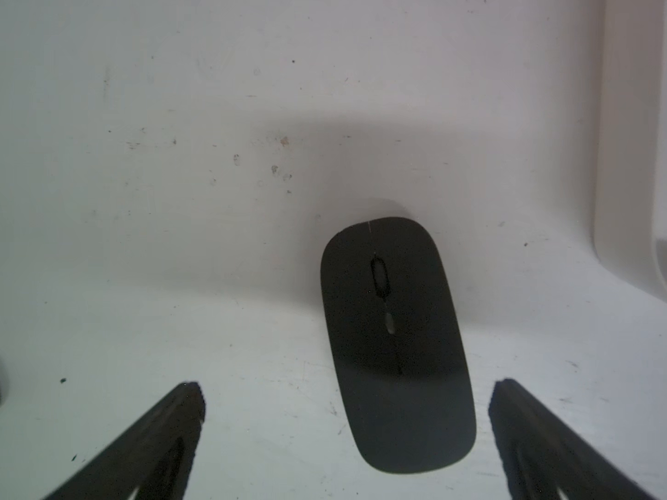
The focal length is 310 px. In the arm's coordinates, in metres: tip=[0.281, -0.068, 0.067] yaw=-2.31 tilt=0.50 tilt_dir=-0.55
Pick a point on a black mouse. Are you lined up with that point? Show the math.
Black mouse: pixel (391, 322)
Where the gripper would land: (359, 344)
Offset right in the image ≈ 0.013 m
Offset up in the image ≈ 0.009 m
Image right, in the arm's axes = (cos(yaw), sin(yaw)) = (cos(-2.31), sin(-2.31)) = (-0.674, -0.739)
Image up, in the arm's axes = (-sin(yaw), cos(yaw)) = (0.739, -0.674)
Move = offset right × image right + offset up × image up = 0.013 × (-0.674, -0.739) + 0.009 × (0.739, -0.674) = (-0.002, -0.016) m
Goal = tip + move = (0.281, -0.068) + (-0.002, -0.016) = (0.279, -0.084) m
Length of the move = √((-0.002)² + (-0.016)²) = 0.016 m
Lined up (within 0.02 m)? 0.016 < 0.02, so yes
